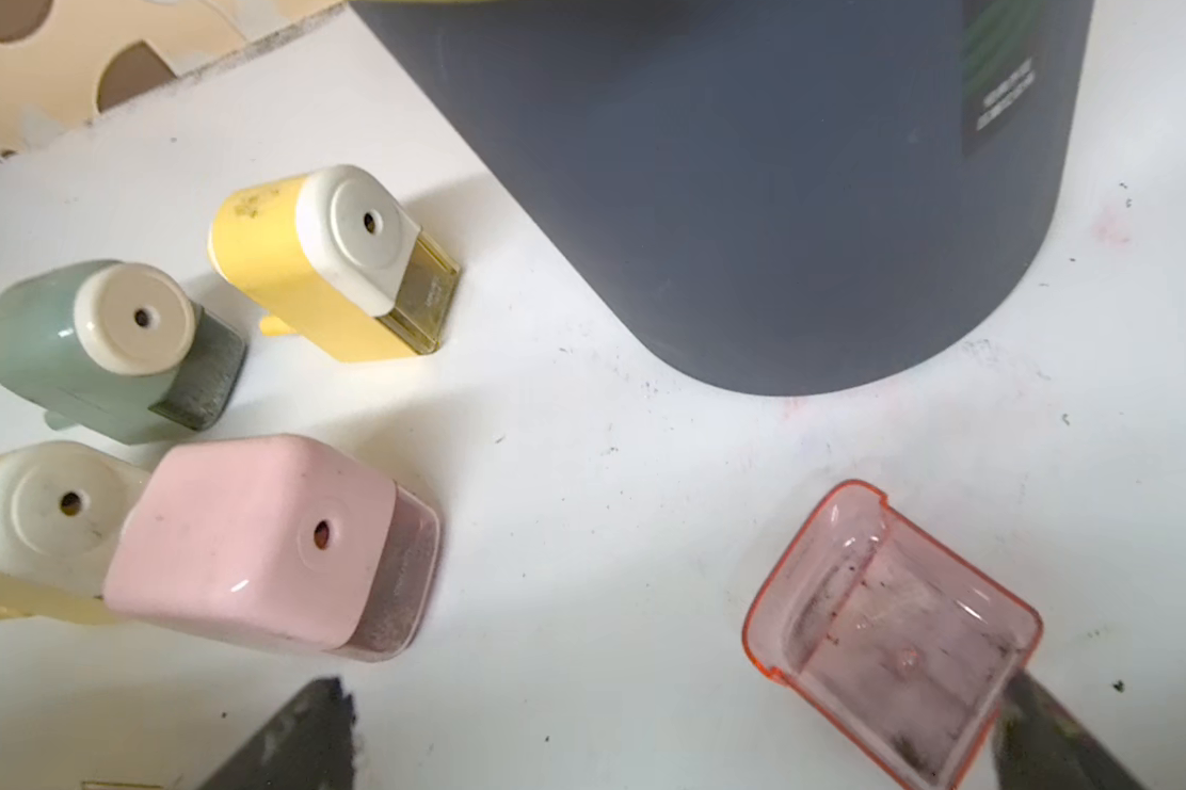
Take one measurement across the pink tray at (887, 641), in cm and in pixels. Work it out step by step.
Physical size ≈ 5.8 cm
Edges: (831, 720), (958, 555)
Apparent size = √((958 − 831)² + (720 − 555)²) = 208 px
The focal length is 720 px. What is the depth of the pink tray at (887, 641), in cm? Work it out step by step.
Depth = focal length × physical size / apparent size = 720 × 5.8 / 208 = 20.1 cm
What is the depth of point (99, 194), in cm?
58.4
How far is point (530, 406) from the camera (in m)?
0.302
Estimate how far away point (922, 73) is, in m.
0.148
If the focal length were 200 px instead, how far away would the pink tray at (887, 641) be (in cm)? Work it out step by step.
Depth = focal length × physical size / apparent size = 200 × 5.8 / 208 = 5.6 cm
